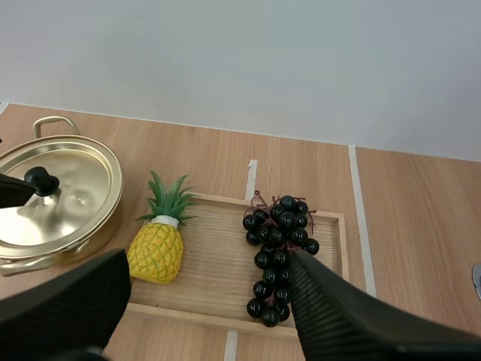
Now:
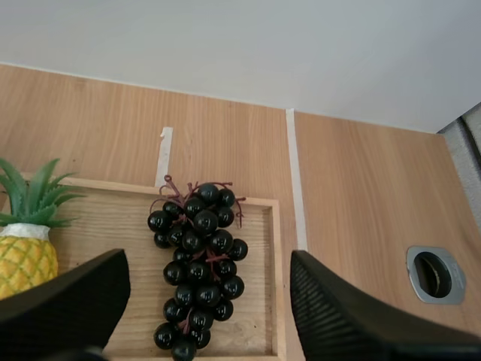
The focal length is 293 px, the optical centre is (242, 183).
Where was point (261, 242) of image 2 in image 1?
[330, 247]
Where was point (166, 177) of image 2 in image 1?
[255, 192]
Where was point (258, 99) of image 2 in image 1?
[324, 138]
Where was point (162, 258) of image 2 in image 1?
[251, 253]
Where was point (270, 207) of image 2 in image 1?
[336, 219]
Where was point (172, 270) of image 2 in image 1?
[261, 257]
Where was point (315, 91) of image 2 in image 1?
[372, 129]
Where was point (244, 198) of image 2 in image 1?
[315, 211]
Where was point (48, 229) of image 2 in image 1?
[178, 222]
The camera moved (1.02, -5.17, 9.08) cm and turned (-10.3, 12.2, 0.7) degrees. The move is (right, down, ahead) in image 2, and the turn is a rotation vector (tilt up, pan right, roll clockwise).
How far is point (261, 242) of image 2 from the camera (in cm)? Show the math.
Same point in image 1: (330, 247)
Lens distortion: small
With the camera's turn undone = (330, 247) rotated by (10.3, -12.2, -0.7) degrees = (264, 191)
Disparity in y = 191 - 242 = -51 px
Pixels from centre = 191 - 183 = 8 px
Depth = (focal length * move down - pixels from centre * move ahead) / disparity = (293 * (-5.17) - 8 * 9.08) / (-51) = (-1514.81 - 72.64) / (-51) = -1587.45 / (-51) = 31.1 cm
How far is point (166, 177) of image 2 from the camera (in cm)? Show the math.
Same point in image 1: (255, 192)
Lens distortion: small
With the camera's turn undone = (255, 192) rotated by (10.3, -12.2, -0.7) degrees = (192, 139)
Disparity in y = 139 - 177 = -38 px
Pixels from centre = 139 - 183 = -44 px
Depth = (focal length * move down - pixels from centre * move ahead) / disparity = (293 * (-5.17) - (-44) * 9.08) / (-38) = (-1514.81 - (-399.52)) / (-38) = -1115.29 / (-38) = 29.3 cm
